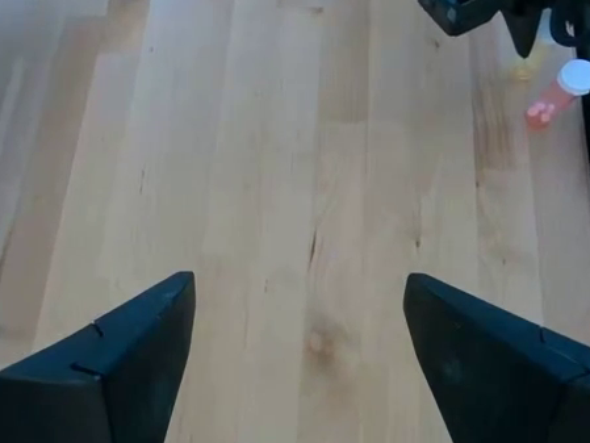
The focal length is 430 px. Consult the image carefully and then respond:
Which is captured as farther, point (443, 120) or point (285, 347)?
point (443, 120)

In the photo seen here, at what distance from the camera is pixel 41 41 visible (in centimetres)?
44.9

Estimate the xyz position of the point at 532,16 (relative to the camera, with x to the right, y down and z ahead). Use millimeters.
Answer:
(177, -153, 333)

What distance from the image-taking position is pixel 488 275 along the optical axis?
36.5 centimetres

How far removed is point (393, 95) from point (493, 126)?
0.094 meters

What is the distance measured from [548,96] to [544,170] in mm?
62

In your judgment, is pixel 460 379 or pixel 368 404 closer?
pixel 460 379

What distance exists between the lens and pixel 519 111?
40.7 cm

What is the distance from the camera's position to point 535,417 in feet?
0.214

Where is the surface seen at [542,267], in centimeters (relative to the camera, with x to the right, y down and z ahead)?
(20.2, 3.8, 36.6)

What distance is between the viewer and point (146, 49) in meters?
0.441

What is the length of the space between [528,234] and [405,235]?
0.333 ft

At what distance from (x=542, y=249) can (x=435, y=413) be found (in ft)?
0.531

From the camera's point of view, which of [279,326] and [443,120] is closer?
[279,326]

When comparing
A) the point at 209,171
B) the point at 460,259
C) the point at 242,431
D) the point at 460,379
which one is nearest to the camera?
the point at 460,379

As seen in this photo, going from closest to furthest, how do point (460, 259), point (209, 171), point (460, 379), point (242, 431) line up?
point (460, 379) → point (242, 431) → point (460, 259) → point (209, 171)

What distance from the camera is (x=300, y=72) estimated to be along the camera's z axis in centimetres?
42.5

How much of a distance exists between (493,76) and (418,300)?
1.270ft

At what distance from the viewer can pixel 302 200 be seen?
0.387 m

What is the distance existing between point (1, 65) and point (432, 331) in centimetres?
53.4

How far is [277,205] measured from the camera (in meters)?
0.386

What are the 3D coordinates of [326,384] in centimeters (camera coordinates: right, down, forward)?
(2.4, 13.1, 34.2)

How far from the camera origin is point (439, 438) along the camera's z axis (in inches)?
13.00
